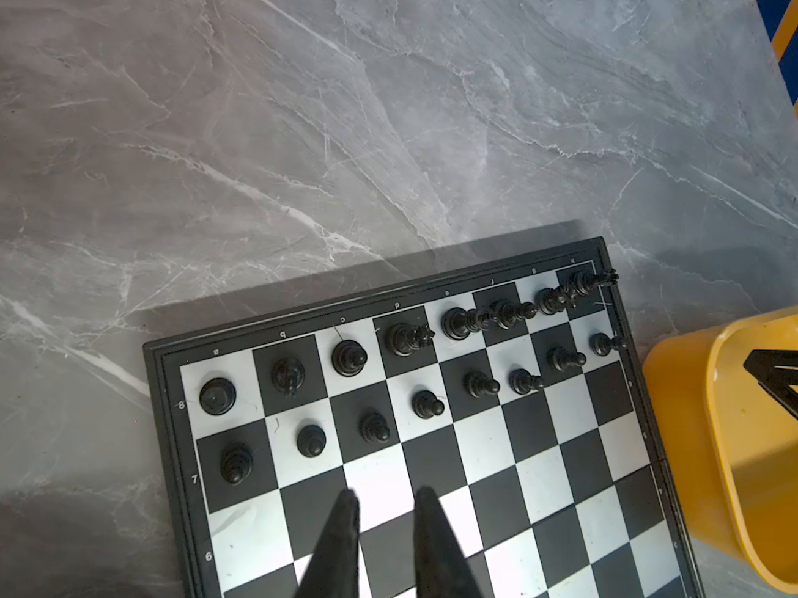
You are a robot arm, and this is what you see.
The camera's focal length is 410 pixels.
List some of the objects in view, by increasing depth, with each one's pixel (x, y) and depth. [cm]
black chess piece: [288, 374]; 20.2 cm
black chess piece: [218, 395]; 20.3 cm
black chess piece: [236, 460]; 20.7 cm
black chess piece: [311, 440]; 21.2 cm
black chess piece: [348, 357]; 22.2 cm
black chess piece: [373, 427]; 22.8 cm
black chess piece: [402, 339]; 23.4 cm
black chess piece: [425, 404]; 23.7 cm
black chess piece: [458, 324]; 25.0 cm
black chess piece: [477, 384]; 25.2 cm
black chess piece: [507, 314]; 26.3 cm
black chess piece: [521, 381]; 26.3 cm
black chess piece: [548, 301]; 27.8 cm
black chess piece: [560, 358]; 27.9 cm
black chess piece: [602, 344]; 29.0 cm

